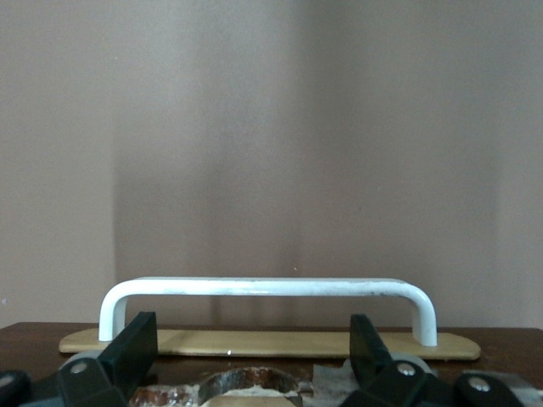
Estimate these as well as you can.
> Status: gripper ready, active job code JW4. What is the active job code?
JW4
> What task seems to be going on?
Probably reaching for the white handle
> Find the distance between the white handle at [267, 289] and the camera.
about 15.5 cm
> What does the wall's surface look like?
Plain, with soft shadows
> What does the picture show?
A white bar handle mounted on a tan, rounded board sits on a dark brown surface against a plain wall, with black gripper fingers in the foreground.
